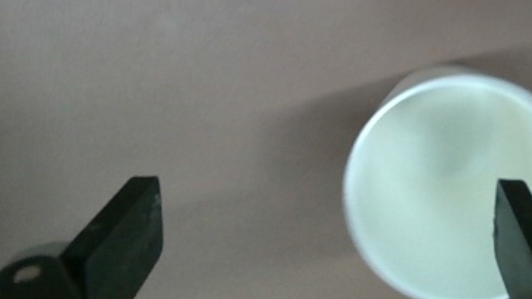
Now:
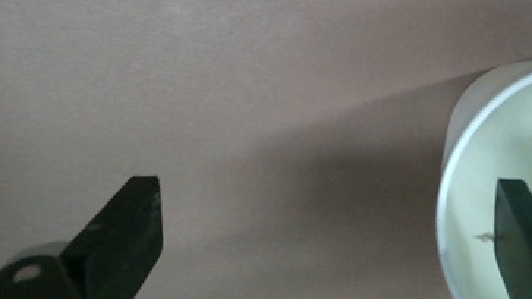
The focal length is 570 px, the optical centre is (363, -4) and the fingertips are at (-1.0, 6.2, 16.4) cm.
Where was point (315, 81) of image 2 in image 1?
[279, 79]
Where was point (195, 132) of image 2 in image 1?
[185, 120]
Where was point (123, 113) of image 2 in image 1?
[127, 106]
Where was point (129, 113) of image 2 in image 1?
[132, 106]
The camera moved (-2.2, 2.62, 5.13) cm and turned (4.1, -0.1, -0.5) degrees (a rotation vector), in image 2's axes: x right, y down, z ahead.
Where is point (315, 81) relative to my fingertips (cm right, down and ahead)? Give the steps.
In image 1: (279, 79)
Lens distortion: small
Without the rotation = (279, 79) rotated by (-4.1, 0.1, 0.5) degrees = (278, 120)
Shift in y = 120 - 81 = 39 px
Pixels from centre = 120 - (-4) = 124 px
Depth = (focal length × move down - pixels from centre × move ahead) / shift = (570 × 2.62 - 124 × 5.13) / 39 = (1493.4 - 636.12) / 39 = 857.28 / 39 = 22.0 cm
Right of the camera = (x - centre x) × depth / focal length = (315 - 363) × 22.0 / 570 = -1.9 cm
Down from the camera = (y - centre y) × depth / focal length = (81 - (-4)) × 22.0 / 570 = 3.3 cm
Offset = (right, down, depth) - fingertips = (-1.9, 3.3, 22.0) - (-1.0, 6.2, 16.4) = (-0.9, -2.9, 5.6) cm
Between the fingers? no
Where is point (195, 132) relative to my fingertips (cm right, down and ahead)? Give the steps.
In image 1: (185, 120)
Lens distortion: small
Without the rotation = (185, 120) rotated by (-4.1, 0.1, 0.5) degrees = (182, 162)
Shift in y = 162 - 132 = 30 px
Pixels from centre = 162 - (-4) = 166 px
Depth = (focal length × move down - pixels from centre × move ahead) / shift = (570 × 2.62 - 166 × 5.13) / 30 = (1493.4 - 851.58) / 30 = 641.82 / 30 = 21.4 cm
Right of the camera = (x - centre x) × depth / focal length = (195 - 363) × 21.4 / 570 = -6.3 cm
Down from the camera = (y - centre y) × depth / focal length = (132 - (-4)) × 21.4 / 570 = 5.1 cm
Offset = (right, down, depth) - fingertips = (-6.3, 5.1, 21.4) - (-1.0, 6.2, 16.4) = (-5.3, -1.1, 5.0) cm
Between the fingers? no
